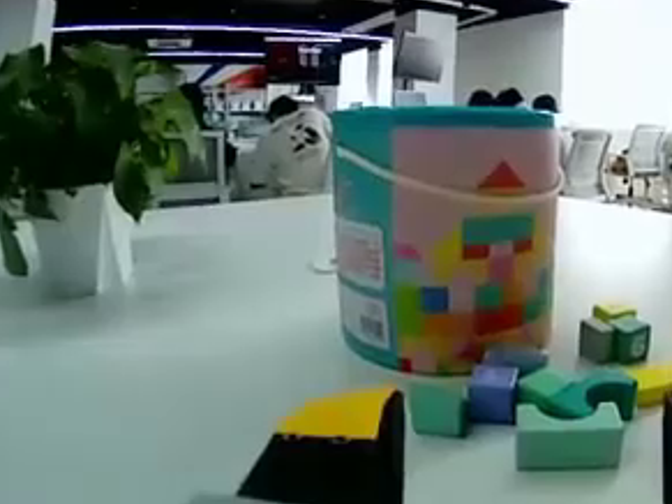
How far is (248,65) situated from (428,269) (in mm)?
6455

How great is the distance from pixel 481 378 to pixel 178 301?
15.03 inches

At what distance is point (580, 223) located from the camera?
0.835 meters

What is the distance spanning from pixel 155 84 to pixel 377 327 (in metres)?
0.437

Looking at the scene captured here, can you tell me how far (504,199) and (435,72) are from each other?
340.4 centimetres

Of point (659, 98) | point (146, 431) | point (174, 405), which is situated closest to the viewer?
point (146, 431)

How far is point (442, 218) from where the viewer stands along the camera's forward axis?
331 millimetres

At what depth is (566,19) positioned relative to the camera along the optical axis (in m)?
4.730

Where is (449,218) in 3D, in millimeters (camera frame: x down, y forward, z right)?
(-23, 330, 78)

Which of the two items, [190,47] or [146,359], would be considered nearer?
[146,359]

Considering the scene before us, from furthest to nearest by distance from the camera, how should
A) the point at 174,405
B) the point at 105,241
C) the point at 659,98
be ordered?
the point at 659,98, the point at 105,241, the point at 174,405

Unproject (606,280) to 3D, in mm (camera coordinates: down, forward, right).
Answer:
(42, 525, 321)

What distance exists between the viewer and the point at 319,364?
403 millimetres

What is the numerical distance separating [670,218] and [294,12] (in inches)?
259.83

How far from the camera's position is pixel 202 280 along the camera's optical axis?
2.064ft

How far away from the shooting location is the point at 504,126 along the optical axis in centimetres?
31.1

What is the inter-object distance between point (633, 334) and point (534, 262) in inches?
3.96

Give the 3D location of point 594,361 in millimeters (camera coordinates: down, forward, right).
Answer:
(95, 350, 202)

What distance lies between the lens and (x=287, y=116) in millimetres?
2776

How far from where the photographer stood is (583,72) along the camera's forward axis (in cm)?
467.3

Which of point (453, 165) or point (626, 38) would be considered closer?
point (453, 165)

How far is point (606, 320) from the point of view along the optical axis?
1.196ft

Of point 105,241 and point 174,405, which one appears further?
point 105,241
